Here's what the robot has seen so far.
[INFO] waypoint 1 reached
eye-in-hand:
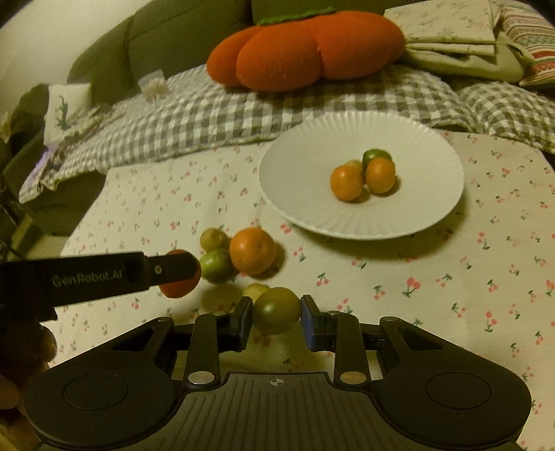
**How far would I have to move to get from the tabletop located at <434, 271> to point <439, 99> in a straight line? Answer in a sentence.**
Going straight from the tabletop located at <434, 271> to point <439, 99> covers 28 centimetres.

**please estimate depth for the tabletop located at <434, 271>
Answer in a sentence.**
Relative to the camera, the tabletop located at <434, 271> sits at a depth of 19 centimetres.

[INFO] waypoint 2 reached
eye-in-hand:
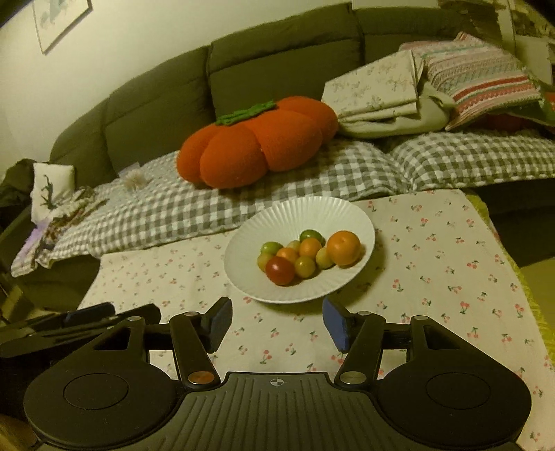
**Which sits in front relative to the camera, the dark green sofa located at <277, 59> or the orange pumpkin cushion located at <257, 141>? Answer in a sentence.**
Of the dark green sofa located at <277, 59> and the orange pumpkin cushion located at <257, 141>, the one in front from the camera's view is the orange pumpkin cushion.

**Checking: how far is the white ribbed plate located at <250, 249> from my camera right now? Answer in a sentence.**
The white ribbed plate located at <250, 249> sits 39 centimetres from the camera.

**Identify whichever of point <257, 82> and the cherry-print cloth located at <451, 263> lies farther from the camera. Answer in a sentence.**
Of point <257, 82> and the cherry-print cloth located at <451, 263>, the one sitting further away is point <257, 82>.

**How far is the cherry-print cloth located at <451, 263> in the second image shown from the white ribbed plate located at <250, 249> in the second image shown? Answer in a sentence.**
In the real scene, the cherry-print cloth located at <451, 263> in the second image shown and the white ribbed plate located at <250, 249> in the second image shown are separated by 29 centimetres, point to point.

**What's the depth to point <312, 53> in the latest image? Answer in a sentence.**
The range from the camera to point <312, 53> in the latest image is 71 centimetres.

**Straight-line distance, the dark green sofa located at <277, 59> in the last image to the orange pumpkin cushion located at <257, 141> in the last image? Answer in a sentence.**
Going straight from the dark green sofa located at <277, 59> in the last image to the orange pumpkin cushion located at <257, 141> in the last image covers 56 centimetres.

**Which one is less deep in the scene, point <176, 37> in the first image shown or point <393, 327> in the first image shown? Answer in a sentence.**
Looking at point <176, 37> in the first image shown and point <393, 327> in the first image shown, what sits nearer the lens is point <393, 327> in the first image shown.

